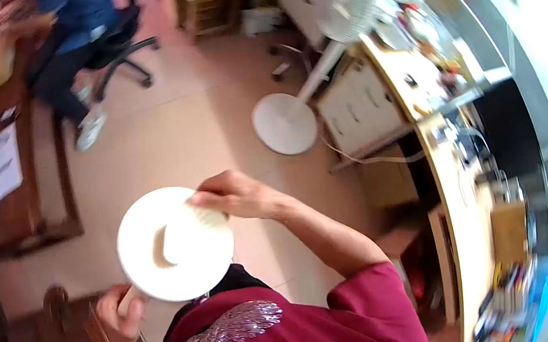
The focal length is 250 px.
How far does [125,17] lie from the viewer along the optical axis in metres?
0.914

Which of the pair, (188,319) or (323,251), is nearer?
(323,251)

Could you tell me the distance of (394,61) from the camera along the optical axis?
888 millimetres

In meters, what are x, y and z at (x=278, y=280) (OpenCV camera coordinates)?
(0.043, 0.615, 1.341)

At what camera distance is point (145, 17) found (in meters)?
1.343

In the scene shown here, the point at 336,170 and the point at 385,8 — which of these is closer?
the point at 385,8

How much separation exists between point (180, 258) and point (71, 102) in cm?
131.2

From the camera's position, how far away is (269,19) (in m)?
1.618

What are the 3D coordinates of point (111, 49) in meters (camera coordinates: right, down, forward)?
(-0.761, -0.619, 0.943)

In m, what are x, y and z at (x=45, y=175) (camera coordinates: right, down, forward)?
(-0.936, 0.009, 0.729)

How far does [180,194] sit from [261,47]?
1.564 meters

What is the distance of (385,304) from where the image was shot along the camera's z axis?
0.241 metres

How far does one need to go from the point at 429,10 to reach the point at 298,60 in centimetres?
93.5

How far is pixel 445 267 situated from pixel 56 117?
2018 millimetres

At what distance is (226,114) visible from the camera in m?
1.431

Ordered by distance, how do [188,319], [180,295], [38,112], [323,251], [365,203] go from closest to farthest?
1. [180,295]
2. [323,251]
3. [188,319]
4. [38,112]
5. [365,203]

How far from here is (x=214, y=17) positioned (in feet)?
4.471

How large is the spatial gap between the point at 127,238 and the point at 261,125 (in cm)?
120.5

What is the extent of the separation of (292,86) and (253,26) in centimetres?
56.9

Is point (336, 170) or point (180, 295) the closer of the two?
point (180, 295)

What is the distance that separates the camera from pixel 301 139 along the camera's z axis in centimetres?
139.6

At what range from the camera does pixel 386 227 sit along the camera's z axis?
4.329 ft

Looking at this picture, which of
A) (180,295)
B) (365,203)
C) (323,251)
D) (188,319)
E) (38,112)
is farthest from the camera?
(365,203)
